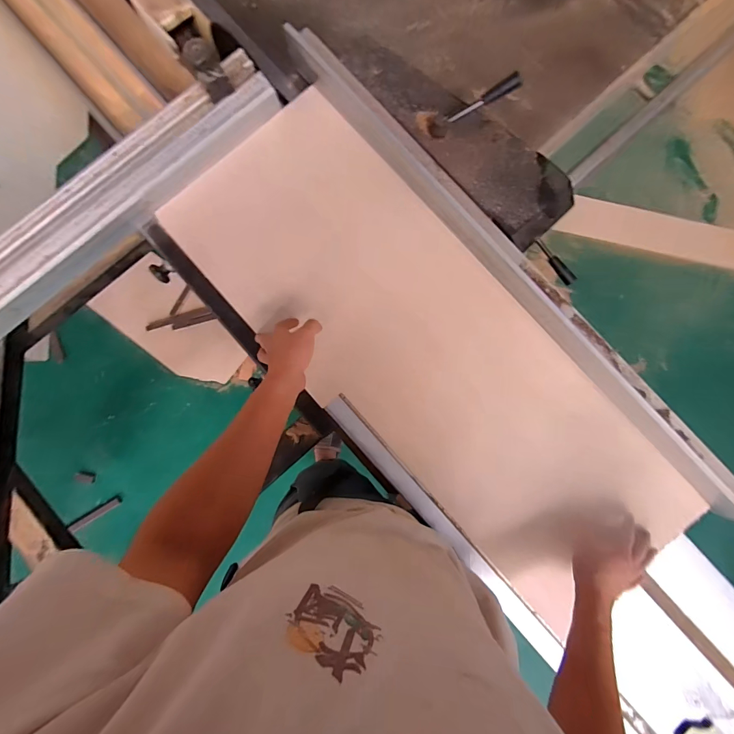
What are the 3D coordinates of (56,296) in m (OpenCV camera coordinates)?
(-0.557, -0.128, 0.687)

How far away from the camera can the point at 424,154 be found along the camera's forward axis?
630 mm

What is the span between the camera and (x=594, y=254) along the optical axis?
1.38 m

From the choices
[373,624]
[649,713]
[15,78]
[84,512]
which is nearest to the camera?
[373,624]

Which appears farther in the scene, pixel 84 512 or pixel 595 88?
pixel 84 512

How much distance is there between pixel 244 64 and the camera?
25.62 inches

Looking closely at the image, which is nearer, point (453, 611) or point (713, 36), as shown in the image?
point (453, 611)

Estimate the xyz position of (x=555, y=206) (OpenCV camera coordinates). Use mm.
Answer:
(341, -289, 629)

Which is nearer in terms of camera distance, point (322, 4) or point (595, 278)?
point (322, 4)

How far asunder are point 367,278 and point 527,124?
43.9 centimetres

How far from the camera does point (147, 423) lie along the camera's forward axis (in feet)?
4.76

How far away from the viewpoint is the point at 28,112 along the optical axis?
44.65 inches

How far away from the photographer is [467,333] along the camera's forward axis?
65.6 centimetres

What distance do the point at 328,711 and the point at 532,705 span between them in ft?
0.66

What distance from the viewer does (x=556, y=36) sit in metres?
0.69

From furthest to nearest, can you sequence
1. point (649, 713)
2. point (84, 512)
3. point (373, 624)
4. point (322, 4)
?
point (84, 512), point (322, 4), point (649, 713), point (373, 624)

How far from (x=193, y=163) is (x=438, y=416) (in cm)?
63.6

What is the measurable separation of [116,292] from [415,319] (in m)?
1.27

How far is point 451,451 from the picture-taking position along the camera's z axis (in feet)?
2.21

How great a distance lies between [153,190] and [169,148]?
7.8 cm

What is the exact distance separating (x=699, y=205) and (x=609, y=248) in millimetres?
582

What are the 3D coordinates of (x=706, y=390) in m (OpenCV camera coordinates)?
(1.487, 0.103, 1.491)

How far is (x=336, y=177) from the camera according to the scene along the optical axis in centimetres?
68.5
